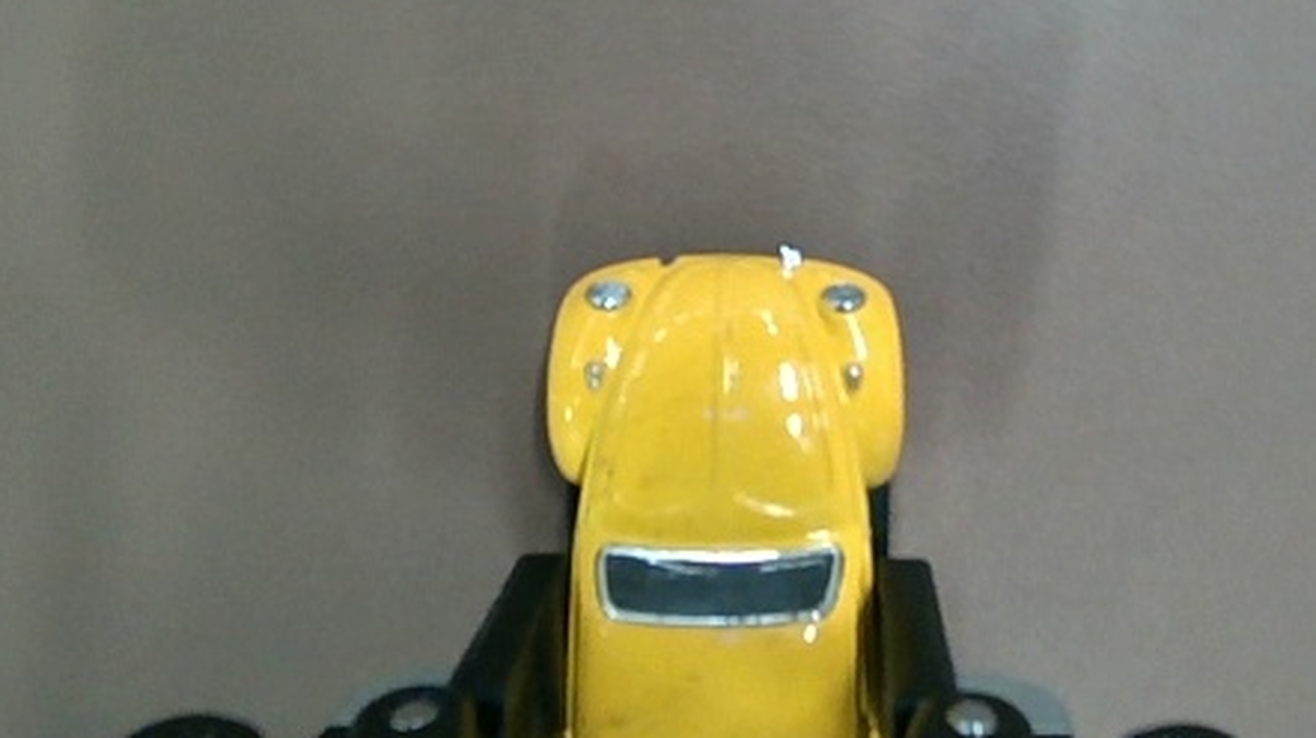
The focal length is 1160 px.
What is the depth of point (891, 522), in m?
0.162
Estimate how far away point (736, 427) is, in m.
0.133
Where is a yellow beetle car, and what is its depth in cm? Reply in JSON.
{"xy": [722, 385], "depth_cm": 13.4}
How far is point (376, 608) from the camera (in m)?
0.161
